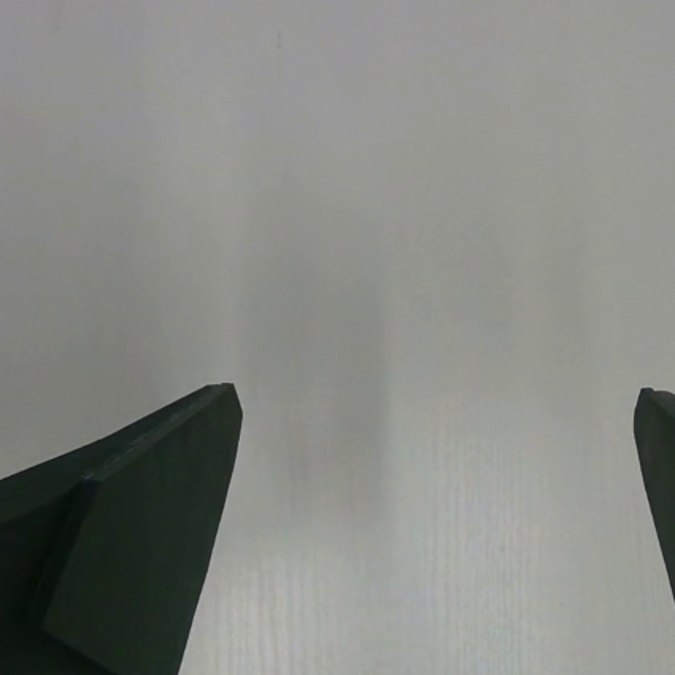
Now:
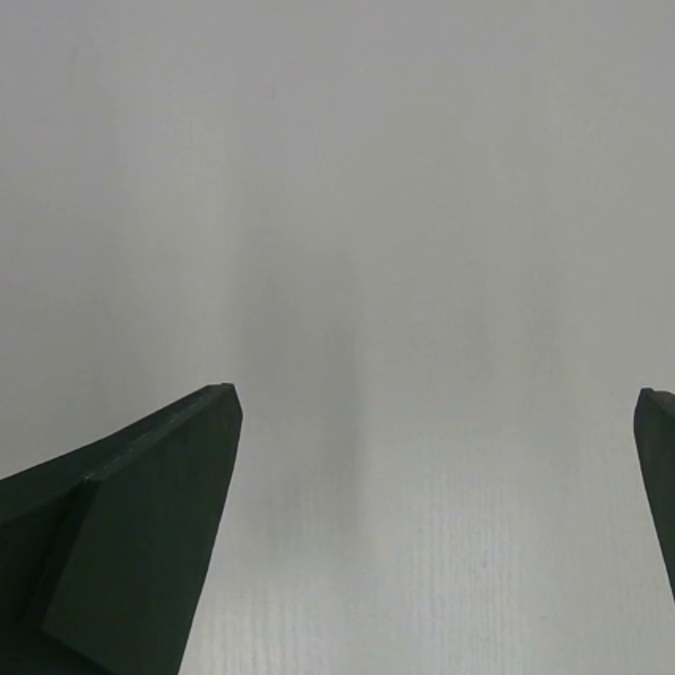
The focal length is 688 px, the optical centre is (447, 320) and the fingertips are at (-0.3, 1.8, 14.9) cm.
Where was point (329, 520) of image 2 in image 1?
[341, 502]
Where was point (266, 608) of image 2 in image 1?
[274, 593]
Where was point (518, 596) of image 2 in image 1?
[537, 582]
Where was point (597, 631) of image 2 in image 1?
[618, 618]
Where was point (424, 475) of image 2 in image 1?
[441, 457]
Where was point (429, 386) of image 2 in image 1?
[448, 365]
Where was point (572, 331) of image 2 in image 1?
[596, 309]
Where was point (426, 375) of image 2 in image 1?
[444, 353]
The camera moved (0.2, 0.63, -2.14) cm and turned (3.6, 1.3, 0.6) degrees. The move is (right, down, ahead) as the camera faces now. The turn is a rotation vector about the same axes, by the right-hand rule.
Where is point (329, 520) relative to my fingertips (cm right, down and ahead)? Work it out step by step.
Same point in image 1: (341, 502)
Lens distortion: small
Without the rotation = (341, 502) rotated by (-3.6, -1.3, -0.6) degrees = (325, 551)
Parallax in y = 551 - 520 = 31 px
Pixels from centre = 551 - 320 = 231 px
Depth = (focal length × move down - pixels from centre × move ahead) / parallax = (688 × 0.63 - 231 × (-2.14)) / 31 = (433.44 - (-494.34)) / 31 = 927.78 / 31 = 29.9 cm
Right of the camera = (x - centre x) × depth / focal length = (329 - 447) × 29.9 / 688 = -5.1 cm
Down from the camera = (y - centre y) × depth / focal length = (520 - 320) × 29.9 / 688 = 8.7 cm
From the fingertips = (right, down, depth) - fingertips = (-5.1, 8.7, 29.9) - (-0.3, 1.8, 14.9) = (-4.8, 6.9, 15.0) cm
Would the fingertips close on that exact spot? no
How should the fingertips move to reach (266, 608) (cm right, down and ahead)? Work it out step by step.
Same point in image 1: (274, 593)
Lens distortion: small
Without the rotation = (274, 593) rotated by (-3.6, -1.3, -0.6) degrees = (255, 648)
Parallax in y = 648 - 608 = 40 px
Pixels from centre = 648 - 320 = 328 px
Depth = (focal length × move down - pixels from centre × move ahead) / parallax = (688 × 0.63 - 328 × (-2.14)) / 40 = (433.44 - (-701.92)) / 40 = 1135.36 / 40 = 28.4 cm
Right of the camera = (x - centre x) × depth / focal length = (266 - 447) × 28.4 / 688 = -7.5 cm
Down from the camera = (y - centre y) × depth / focal length = (608 - 320) × 28.4 / 688 = 11.9 cm
From the fingertips = (right, down, depth) - fingertips = (-7.5, 11.9, 28.4) - (-0.3, 1.8, 14.9) = (-7.2, 10.1, 13.5) cm
Would the fingertips close on that exact spot? no
